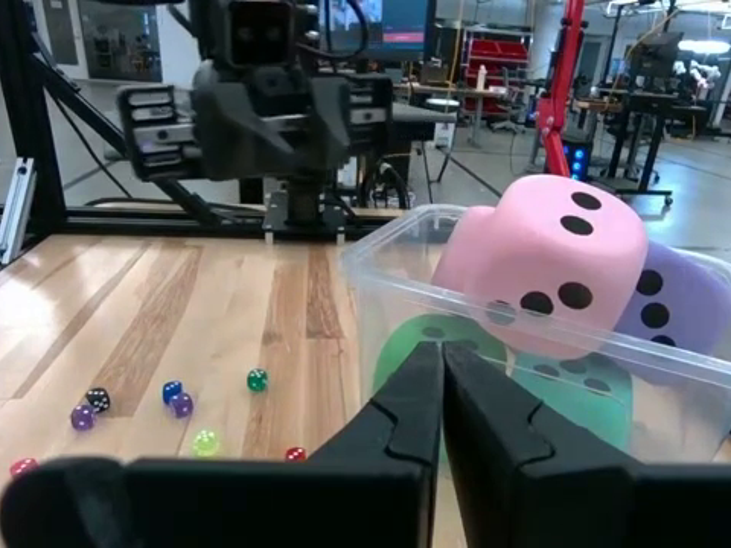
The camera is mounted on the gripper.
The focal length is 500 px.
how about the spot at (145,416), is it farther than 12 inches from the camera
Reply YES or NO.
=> YES
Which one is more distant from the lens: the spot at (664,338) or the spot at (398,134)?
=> spot at (398,134)
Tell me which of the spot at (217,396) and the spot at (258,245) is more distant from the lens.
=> spot at (258,245)
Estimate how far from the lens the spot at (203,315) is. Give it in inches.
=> 21.2
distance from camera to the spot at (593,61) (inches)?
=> 184.1
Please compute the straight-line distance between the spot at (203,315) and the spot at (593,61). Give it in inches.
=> 205.5
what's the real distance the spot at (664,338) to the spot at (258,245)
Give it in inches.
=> 21.9
